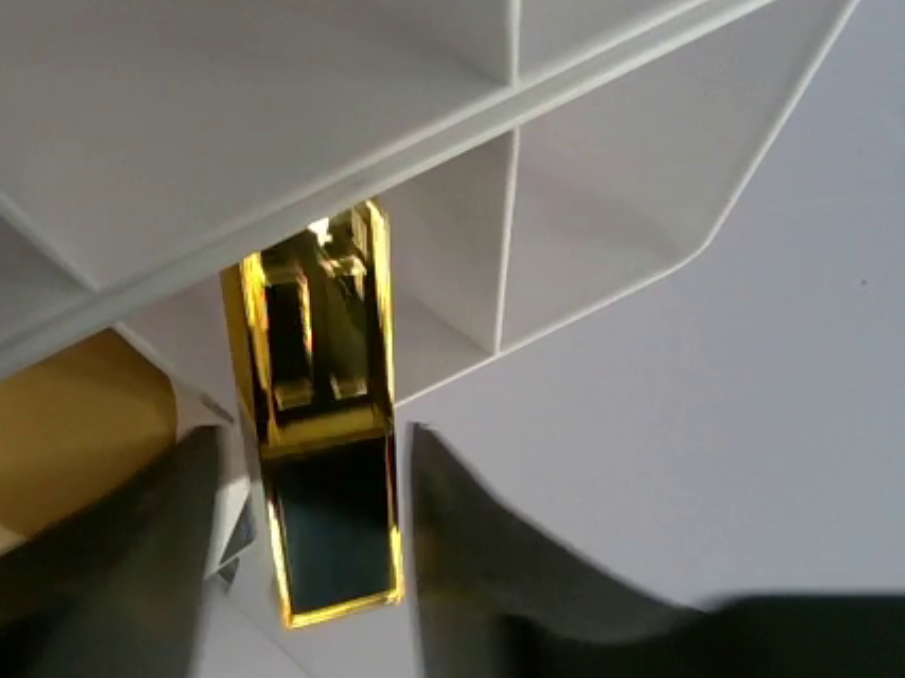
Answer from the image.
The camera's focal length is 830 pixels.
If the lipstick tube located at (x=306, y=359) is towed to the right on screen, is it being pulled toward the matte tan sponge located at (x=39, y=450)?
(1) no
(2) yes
1
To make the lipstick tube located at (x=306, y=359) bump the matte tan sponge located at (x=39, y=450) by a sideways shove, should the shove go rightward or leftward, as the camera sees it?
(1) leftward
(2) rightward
1
